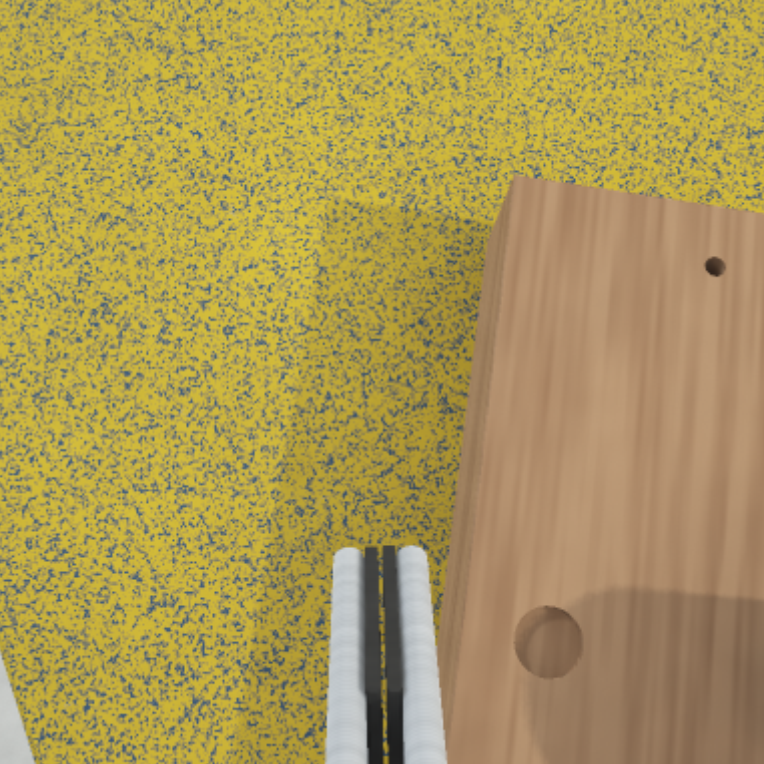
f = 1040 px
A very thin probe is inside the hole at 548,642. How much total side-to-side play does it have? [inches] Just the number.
0.7

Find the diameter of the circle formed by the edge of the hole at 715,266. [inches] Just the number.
0.2

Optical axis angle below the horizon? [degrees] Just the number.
75

